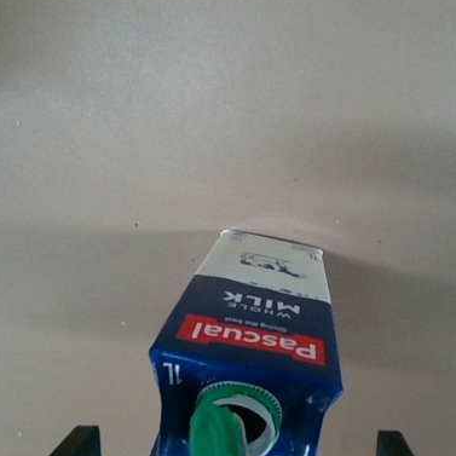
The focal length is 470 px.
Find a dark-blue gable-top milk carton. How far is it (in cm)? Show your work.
Pixel: (244, 351)
Edges: (154, 372), (327, 406)
Size in pixels = sqrt((327 - 154)^2 + (406 - 372)^2) = 176 px
Physical size: about 6.1 cm
Depth = focal length * physical size / size in pixels = 470 * 6.1 / 176 = 16.3 cm
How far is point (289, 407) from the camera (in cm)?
16.4
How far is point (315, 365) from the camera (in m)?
0.170
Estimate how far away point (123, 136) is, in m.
0.322
